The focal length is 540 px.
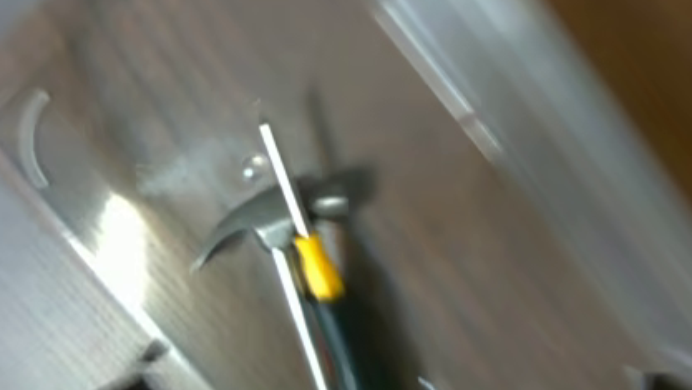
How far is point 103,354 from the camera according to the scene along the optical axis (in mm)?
239

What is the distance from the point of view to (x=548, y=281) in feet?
0.710

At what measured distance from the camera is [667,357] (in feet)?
0.706

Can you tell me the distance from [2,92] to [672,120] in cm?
26.8

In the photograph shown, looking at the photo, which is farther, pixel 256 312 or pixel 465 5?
pixel 256 312

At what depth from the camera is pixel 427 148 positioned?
0.706 feet

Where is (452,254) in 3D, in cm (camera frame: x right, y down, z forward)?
(4.4, 2.5, 21.9)

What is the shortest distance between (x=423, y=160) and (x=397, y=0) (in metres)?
0.062

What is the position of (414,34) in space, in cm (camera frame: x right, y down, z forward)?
(2.7, -6.2, 21.1)

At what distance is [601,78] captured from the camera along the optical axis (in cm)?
20.5

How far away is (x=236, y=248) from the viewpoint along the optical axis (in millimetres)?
228

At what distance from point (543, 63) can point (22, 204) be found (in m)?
0.220

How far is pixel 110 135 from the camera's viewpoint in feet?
0.746

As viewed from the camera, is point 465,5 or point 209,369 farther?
point 209,369

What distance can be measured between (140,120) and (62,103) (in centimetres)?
3.2

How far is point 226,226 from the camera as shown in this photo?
22.6cm

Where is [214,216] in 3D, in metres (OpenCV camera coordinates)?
(-0.053, 0.009, 0.227)

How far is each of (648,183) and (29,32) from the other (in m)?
0.254

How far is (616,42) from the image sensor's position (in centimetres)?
20.3

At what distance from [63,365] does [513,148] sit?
21.3cm
